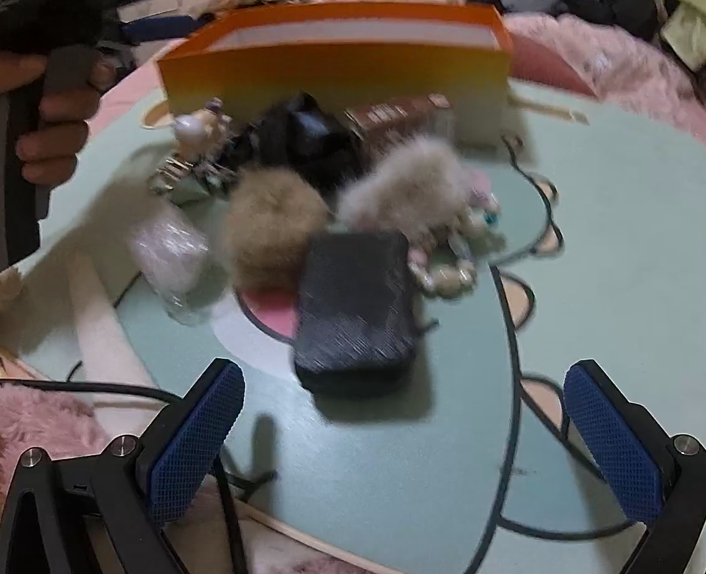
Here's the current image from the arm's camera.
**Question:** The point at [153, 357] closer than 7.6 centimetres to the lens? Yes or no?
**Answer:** No.

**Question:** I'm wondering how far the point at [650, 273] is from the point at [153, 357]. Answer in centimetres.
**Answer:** 23.6 centimetres.

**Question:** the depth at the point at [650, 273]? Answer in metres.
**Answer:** 0.149 metres.

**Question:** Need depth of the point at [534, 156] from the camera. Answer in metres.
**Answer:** 0.212 metres.

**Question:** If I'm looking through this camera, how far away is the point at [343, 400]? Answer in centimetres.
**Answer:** 13.2 centimetres.

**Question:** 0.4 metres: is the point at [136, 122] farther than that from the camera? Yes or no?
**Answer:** No.

